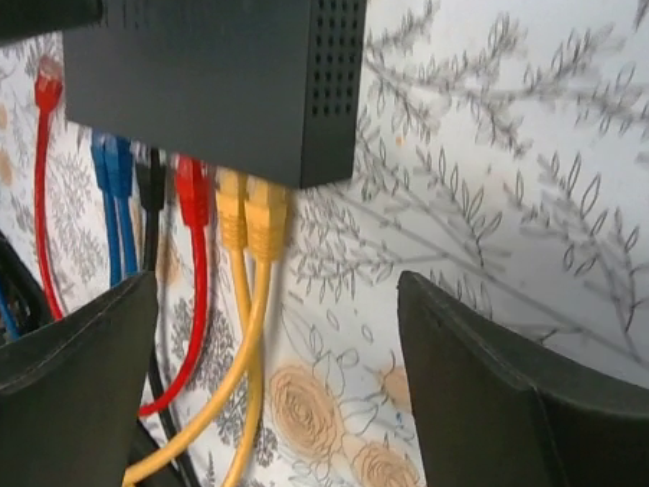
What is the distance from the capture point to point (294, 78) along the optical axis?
0.16 meters

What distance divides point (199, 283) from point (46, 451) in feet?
0.54

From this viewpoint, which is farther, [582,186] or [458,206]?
[458,206]

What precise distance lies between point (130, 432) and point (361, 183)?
0.10 m

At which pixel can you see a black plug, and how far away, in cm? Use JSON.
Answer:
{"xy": [153, 182], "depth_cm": 24.1}

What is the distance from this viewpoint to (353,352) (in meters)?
0.20

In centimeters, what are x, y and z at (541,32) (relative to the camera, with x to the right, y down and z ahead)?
(5.3, -5.1, 13.8)

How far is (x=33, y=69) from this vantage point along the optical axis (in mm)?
335

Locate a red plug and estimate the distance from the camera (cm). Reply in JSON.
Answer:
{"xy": [192, 188], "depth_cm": 22.1}

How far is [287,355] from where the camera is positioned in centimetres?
22.8

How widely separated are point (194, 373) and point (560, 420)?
0.23m

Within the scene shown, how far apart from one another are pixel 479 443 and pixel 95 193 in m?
0.28

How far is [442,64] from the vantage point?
15.6cm

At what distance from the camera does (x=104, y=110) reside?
235mm

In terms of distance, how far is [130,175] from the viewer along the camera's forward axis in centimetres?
26.3

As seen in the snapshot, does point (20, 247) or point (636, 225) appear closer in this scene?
point (636, 225)

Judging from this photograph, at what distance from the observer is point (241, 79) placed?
17.5cm

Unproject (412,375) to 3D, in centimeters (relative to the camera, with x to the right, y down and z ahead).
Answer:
(2.0, 3.1, 13.6)
